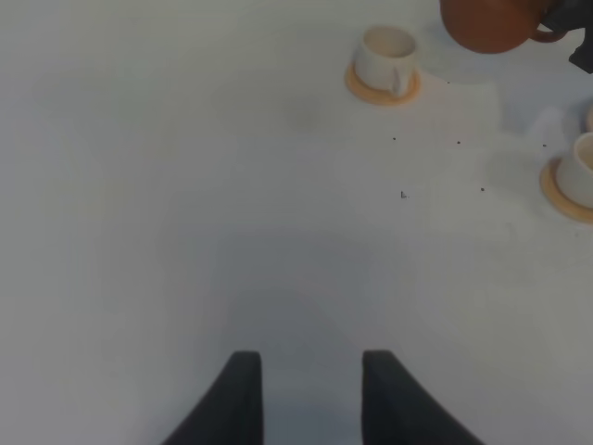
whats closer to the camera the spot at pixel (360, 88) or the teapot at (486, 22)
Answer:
the teapot at (486, 22)
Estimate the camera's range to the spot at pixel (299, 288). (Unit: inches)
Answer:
16.5 in
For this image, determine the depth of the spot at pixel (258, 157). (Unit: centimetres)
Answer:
50.5 cm
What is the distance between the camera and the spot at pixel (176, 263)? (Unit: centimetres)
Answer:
43.2 cm
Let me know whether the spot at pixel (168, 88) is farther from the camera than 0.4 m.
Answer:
yes
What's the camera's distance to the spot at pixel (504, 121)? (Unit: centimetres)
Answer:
54.3 cm
